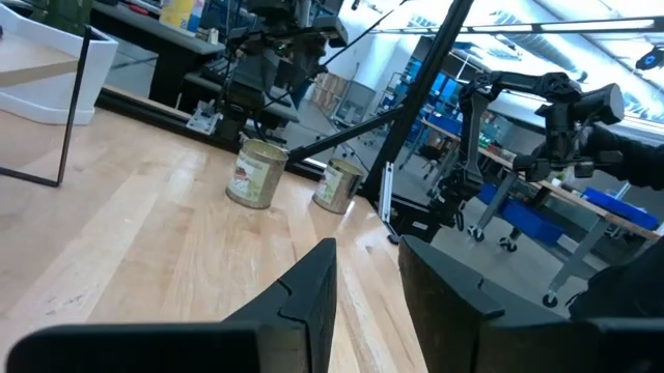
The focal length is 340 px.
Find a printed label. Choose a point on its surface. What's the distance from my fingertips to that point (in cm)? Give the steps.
Where the fingertips would meet: pixel (365, 249), depth ≈ 11.0 cm
Printed label: pixel (250, 174), depth ≈ 51.2 cm
Ahead = object depth - fingertip depth = 51.2 - 11.0 = 40.2 cm
Right of the fingertips ≈ -13.8 cm
Down from the fingertips ≈ -4.3 cm
Distance = √(ahead² + right² + down²) = √(40.2² + (-13.8)² + (-4.3)²) = 42.7 cm
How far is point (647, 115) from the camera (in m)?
4.334
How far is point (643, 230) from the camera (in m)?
2.660
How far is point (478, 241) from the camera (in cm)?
405.5
